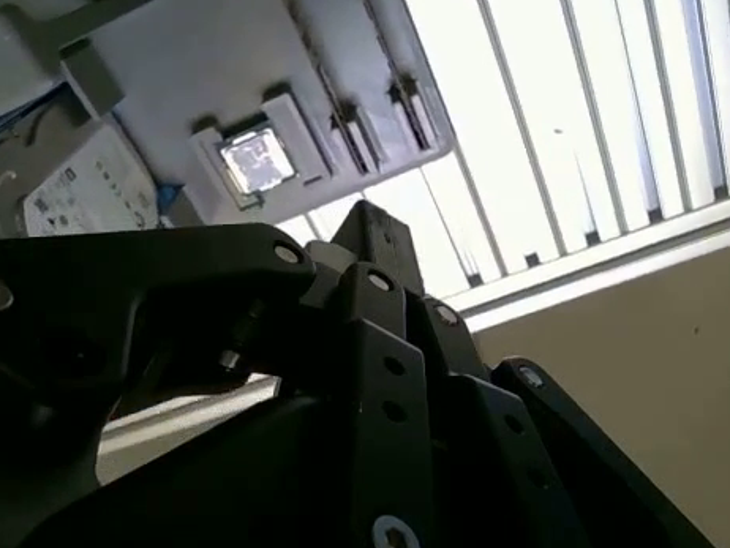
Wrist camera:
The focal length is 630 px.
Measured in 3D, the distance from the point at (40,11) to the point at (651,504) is 14.0 inches.
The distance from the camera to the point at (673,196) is 15.3 inches.
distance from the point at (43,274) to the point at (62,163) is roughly 9.5 inches
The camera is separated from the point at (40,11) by 12.6 inches.
